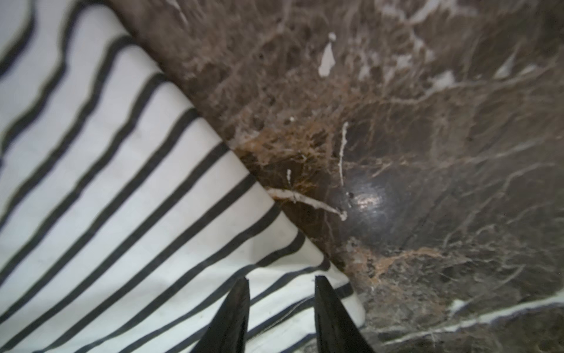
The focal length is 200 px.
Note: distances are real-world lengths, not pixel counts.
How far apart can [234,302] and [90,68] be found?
0.110 meters

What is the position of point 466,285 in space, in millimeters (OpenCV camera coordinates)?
(99, 55, 106)

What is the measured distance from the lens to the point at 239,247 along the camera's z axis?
106 mm

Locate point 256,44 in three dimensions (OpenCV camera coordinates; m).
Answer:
(-0.011, -0.051, 0.083)

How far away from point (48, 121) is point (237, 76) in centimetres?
9.2

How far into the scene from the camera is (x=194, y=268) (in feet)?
0.364

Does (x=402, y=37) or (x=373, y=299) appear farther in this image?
(x=373, y=299)

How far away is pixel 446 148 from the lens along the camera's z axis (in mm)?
88

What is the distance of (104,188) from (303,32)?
0.116m

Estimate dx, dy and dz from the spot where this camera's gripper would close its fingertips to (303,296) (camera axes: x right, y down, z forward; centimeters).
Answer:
(1.3, 1.4, 1.8)

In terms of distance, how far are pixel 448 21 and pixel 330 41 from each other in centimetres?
4.5

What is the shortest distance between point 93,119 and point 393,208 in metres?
0.147

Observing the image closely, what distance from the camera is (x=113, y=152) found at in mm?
94

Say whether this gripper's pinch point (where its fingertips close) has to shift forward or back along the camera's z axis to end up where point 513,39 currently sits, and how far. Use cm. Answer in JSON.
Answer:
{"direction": "back", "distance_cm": 1.8}

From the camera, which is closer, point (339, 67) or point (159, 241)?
point (339, 67)

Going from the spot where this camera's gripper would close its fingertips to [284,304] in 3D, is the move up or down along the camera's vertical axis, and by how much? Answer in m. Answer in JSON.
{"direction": "down", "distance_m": 0.020}

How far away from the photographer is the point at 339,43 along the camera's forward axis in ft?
0.265

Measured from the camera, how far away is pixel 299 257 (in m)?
0.104

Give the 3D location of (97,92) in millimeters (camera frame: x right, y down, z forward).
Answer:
(-82, -34, 87)

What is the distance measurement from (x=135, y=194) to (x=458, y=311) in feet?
0.603

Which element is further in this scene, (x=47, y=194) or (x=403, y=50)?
(x=47, y=194)

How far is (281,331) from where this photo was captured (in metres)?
0.121

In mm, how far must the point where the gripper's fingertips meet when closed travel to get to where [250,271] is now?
22

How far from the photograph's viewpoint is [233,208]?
0.101 meters

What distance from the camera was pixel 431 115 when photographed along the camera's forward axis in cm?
8.5
